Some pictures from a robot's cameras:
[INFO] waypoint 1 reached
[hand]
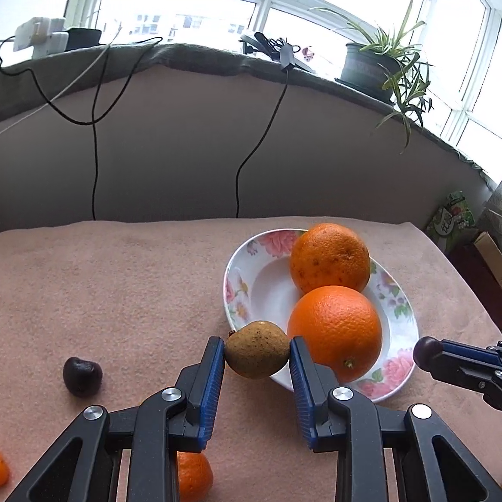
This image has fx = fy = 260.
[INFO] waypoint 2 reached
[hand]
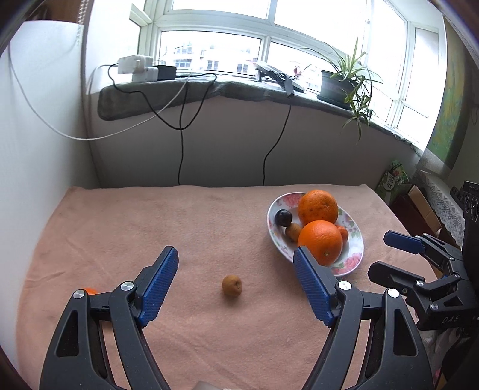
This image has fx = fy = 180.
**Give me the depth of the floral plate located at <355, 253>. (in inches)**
9.6

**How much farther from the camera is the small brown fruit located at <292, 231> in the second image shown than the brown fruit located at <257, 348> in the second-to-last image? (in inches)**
6.3

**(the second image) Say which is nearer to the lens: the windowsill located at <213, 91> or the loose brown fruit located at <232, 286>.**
loose brown fruit

